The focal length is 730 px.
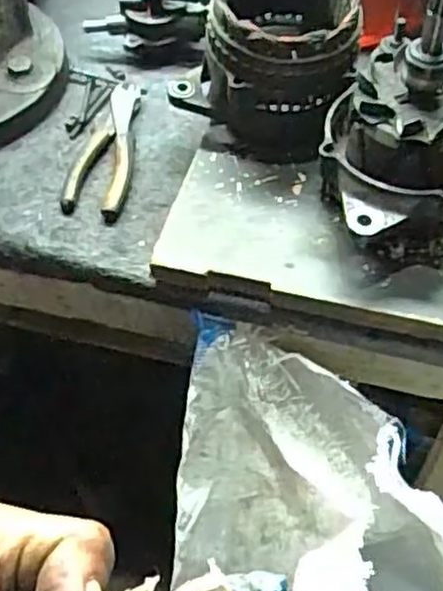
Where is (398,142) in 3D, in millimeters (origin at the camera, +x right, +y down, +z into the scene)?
(128, -111, 523)

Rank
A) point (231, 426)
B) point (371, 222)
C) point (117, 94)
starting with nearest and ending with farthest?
point (371, 222), point (231, 426), point (117, 94)

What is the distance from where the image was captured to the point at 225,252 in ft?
2.007

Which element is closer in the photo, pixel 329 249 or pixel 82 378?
pixel 329 249

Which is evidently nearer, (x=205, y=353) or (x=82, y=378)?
(x=205, y=353)

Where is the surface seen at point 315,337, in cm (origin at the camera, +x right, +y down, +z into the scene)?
(7.9, 3.5, 61.8)

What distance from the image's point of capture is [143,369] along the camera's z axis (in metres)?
1.099

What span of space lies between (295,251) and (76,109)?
0.295 m

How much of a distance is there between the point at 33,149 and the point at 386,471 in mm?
443

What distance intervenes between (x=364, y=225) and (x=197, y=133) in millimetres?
251

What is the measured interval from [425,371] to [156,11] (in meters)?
0.455

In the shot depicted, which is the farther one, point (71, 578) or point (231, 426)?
point (231, 426)

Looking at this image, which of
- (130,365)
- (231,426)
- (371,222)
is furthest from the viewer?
(130,365)

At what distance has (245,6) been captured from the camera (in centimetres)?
65.2

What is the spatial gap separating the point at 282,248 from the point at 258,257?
0.022 metres

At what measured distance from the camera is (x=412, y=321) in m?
0.568

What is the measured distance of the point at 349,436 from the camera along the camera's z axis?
2.139ft

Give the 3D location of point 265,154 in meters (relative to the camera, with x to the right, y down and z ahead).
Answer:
(0.041, -0.131, 0.672)

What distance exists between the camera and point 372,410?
2.055ft

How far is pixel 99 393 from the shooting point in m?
1.131

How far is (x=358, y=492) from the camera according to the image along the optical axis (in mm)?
654

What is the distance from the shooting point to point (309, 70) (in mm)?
590

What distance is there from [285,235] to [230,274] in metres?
0.060
